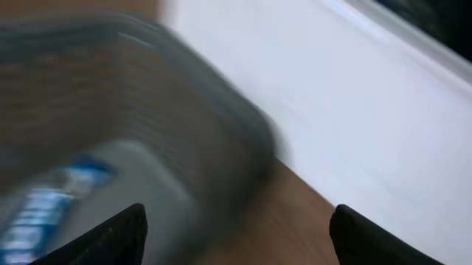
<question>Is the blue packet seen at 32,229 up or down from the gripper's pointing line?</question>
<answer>down</answer>
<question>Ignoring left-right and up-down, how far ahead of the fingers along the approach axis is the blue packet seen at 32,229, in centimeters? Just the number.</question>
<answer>16.9</answer>
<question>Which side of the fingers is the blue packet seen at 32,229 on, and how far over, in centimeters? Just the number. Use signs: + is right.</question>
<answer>-29.0</answer>
